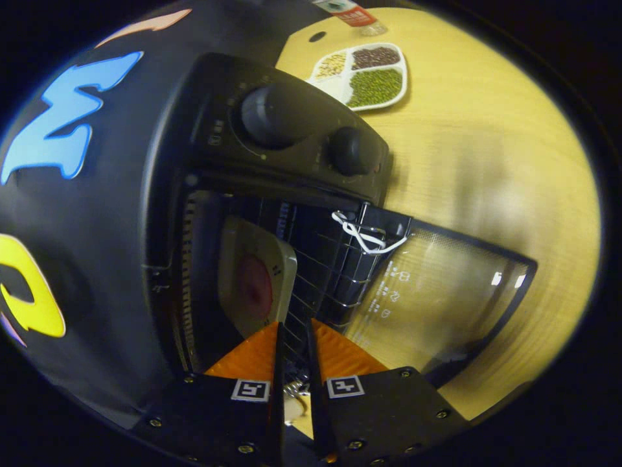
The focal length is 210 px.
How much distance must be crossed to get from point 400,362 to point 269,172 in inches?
8.31

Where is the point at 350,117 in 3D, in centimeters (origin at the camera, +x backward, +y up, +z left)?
(-11.7, 8.8, -2.8)

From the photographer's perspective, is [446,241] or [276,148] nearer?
[276,148]

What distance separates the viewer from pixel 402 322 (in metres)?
0.157

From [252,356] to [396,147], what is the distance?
21.8 centimetres

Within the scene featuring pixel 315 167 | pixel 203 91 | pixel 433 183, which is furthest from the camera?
pixel 433 183

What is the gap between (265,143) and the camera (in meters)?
0.082

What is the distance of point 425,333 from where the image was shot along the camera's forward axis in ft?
0.459

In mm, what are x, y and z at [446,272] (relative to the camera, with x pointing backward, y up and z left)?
(-134, -32, -106)

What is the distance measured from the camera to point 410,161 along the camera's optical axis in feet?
0.535

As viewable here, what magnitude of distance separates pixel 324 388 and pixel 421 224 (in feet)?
0.417

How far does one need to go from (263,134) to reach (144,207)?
58 millimetres

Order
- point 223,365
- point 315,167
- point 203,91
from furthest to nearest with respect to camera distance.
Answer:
1. point 315,167
2. point 223,365
3. point 203,91

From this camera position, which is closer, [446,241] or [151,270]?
[151,270]

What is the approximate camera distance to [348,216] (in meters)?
0.162

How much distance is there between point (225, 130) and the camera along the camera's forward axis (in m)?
0.068

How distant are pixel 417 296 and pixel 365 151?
0.132m

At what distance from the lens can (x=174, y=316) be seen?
0.082 meters

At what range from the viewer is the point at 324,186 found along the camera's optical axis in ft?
0.408

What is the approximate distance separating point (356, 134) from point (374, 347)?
20.9 centimetres

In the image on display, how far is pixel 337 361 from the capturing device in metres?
0.086

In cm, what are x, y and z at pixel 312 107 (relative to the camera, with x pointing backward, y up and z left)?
(-9.2, 7.5, -0.3)

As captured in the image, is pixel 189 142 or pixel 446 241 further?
pixel 446 241
